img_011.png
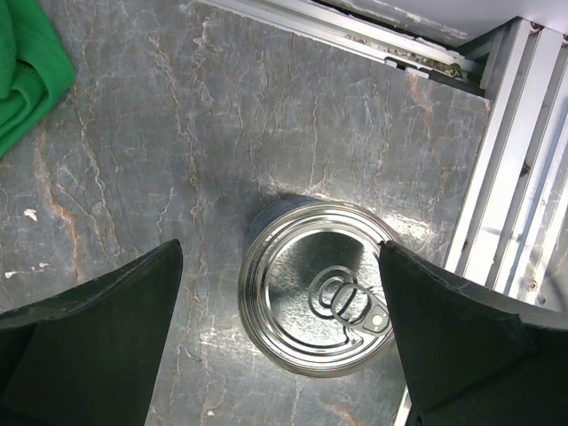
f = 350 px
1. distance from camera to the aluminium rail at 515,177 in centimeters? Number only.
28.4
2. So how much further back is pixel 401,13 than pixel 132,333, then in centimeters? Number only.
20.7
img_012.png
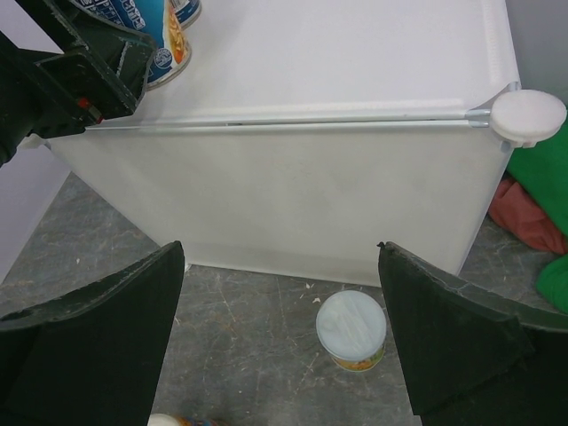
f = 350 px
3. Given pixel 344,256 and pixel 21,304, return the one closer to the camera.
pixel 344,256
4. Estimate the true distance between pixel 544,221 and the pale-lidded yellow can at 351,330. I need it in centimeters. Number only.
28.9
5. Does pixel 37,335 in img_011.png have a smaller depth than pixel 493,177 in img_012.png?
Yes.
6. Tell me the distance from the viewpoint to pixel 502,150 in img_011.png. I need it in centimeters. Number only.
28.1
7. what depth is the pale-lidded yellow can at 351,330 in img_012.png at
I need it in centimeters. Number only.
36.9
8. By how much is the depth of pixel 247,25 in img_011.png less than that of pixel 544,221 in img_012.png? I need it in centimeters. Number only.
17.8
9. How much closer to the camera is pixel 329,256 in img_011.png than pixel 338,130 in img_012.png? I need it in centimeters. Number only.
7.0
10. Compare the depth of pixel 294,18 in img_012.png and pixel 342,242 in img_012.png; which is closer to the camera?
pixel 294,18 in img_012.png
